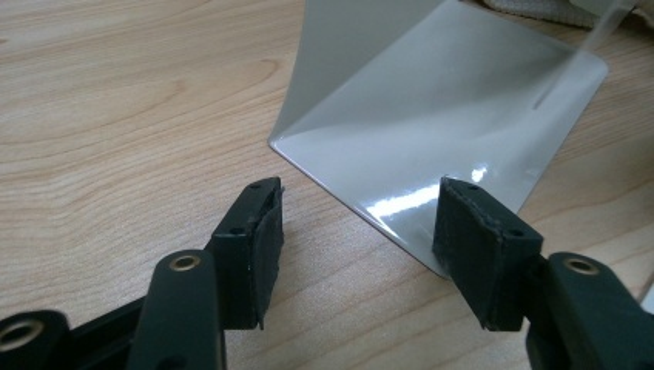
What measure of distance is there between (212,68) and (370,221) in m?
0.100

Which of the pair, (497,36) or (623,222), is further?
(497,36)

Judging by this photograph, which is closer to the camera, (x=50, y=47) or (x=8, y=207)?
(x=8, y=207)

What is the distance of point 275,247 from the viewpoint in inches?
3.43

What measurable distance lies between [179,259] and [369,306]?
0.191 feet

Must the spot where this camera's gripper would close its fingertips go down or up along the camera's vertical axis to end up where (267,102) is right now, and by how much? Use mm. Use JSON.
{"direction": "up", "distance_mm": 42}

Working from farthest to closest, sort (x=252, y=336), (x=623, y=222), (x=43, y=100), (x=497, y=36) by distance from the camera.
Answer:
(x=497, y=36) > (x=43, y=100) > (x=623, y=222) > (x=252, y=336)

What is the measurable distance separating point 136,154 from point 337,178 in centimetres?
7.6

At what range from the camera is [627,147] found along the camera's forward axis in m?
0.132

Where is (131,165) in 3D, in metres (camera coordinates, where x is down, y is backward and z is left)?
(-0.007, -0.123, 0.072)

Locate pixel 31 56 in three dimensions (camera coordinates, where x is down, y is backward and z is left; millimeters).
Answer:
(-59, -151, 135)

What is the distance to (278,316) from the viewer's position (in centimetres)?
9.7

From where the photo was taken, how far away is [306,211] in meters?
0.115

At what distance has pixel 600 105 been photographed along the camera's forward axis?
144 millimetres

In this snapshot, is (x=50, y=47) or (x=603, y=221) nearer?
(x=603, y=221)

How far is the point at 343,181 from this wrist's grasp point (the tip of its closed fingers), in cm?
1.2

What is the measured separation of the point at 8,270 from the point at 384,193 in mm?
122

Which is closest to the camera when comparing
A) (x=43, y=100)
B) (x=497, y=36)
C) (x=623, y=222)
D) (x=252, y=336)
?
(x=252, y=336)

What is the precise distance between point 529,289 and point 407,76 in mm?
109

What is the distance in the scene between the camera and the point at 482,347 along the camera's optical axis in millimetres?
94

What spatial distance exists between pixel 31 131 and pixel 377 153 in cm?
13.4

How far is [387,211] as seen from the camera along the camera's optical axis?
4.54 inches

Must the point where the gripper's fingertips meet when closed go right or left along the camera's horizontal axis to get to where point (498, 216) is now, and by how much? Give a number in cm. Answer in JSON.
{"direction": "right", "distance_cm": 2.8}

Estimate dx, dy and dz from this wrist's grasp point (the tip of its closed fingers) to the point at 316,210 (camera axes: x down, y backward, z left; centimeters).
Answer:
(0.1, -0.2, 1.3)

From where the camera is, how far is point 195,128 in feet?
0.433

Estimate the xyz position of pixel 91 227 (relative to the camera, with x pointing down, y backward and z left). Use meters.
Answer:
(0.014, -0.110, 0.078)

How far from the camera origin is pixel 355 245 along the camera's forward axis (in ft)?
0.358
